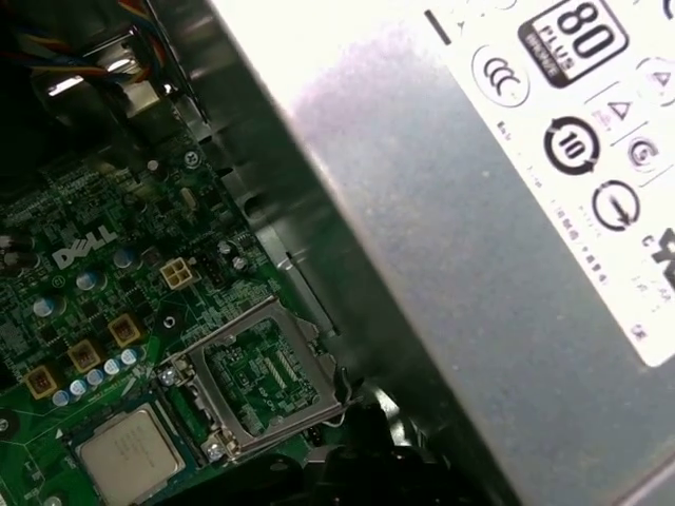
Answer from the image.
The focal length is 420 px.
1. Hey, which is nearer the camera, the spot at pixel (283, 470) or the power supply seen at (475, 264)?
the power supply seen at (475, 264)
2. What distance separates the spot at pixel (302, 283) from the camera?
18.6 cm
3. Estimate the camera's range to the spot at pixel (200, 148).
18.7 cm
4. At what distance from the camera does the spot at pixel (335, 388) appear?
17.8 cm
